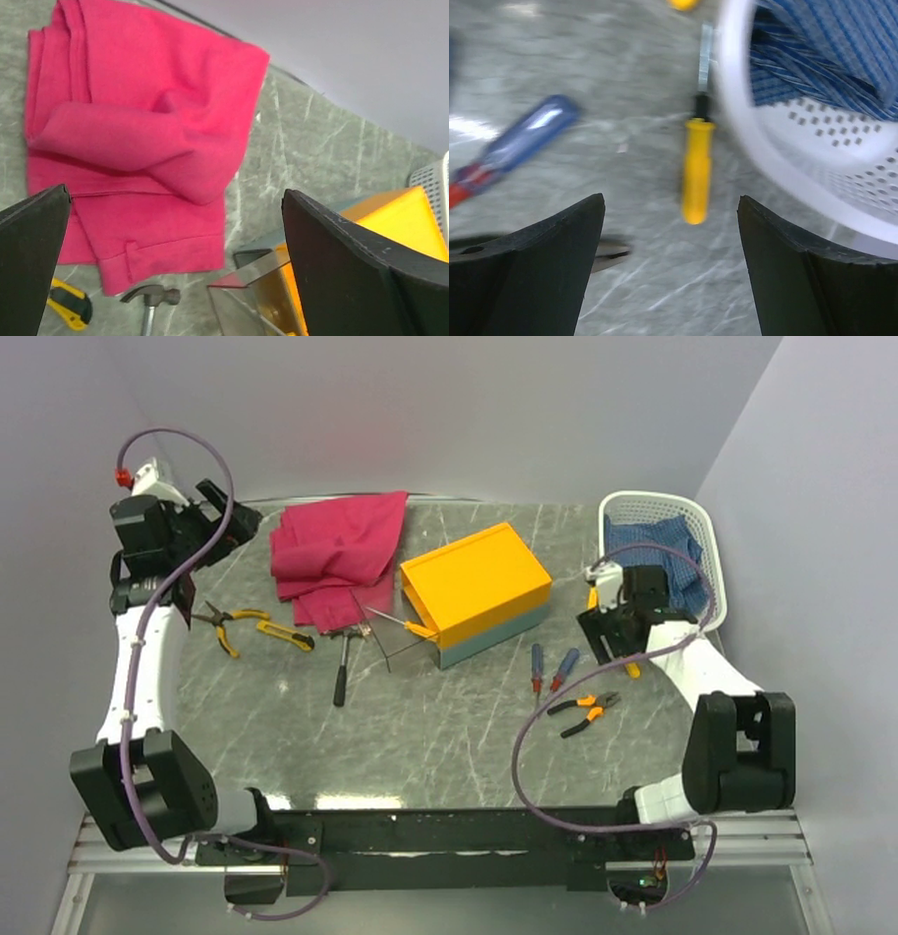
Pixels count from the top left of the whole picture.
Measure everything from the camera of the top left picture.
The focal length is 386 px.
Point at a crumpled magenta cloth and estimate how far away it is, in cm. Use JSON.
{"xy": [141, 139], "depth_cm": 37.8}
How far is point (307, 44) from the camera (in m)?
0.598
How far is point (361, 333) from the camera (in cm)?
8.2
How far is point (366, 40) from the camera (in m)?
0.573
